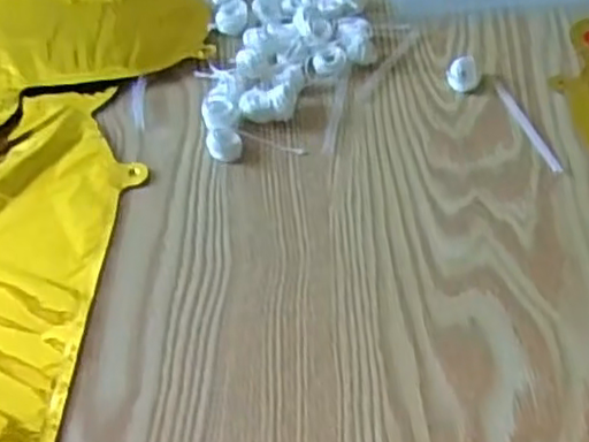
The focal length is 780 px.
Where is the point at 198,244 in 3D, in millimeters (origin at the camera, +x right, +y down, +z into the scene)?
(-51, 12, 410)

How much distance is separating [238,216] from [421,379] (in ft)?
0.44

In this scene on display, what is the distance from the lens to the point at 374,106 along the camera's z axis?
481mm

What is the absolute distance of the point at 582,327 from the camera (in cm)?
37.9

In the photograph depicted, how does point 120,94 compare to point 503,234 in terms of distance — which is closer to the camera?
point 503,234

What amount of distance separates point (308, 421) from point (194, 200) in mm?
146

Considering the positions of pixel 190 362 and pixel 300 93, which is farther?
pixel 300 93

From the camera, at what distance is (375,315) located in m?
0.38

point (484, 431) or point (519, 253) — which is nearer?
point (484, 431)

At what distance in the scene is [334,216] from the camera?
1.388 ft

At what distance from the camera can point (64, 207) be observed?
423 mm

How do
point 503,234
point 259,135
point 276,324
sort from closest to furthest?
1. point 276,324
2. point 503,234
3. point 259,135

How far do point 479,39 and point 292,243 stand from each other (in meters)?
0.22

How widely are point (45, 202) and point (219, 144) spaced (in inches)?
4.01

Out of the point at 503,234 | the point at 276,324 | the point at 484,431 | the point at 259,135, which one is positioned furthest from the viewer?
the point at 259,135

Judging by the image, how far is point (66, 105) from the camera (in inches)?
18.68

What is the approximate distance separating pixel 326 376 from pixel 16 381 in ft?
0.47

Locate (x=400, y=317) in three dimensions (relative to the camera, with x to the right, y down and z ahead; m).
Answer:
(0.052, 0.047, 0.381)

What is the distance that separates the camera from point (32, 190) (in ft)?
1.41

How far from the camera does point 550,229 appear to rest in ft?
1.38

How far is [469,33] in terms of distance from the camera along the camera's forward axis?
1.747 feet

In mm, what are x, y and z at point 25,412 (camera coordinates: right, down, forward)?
(-119, 85, 342)

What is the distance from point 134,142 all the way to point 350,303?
16.7cm
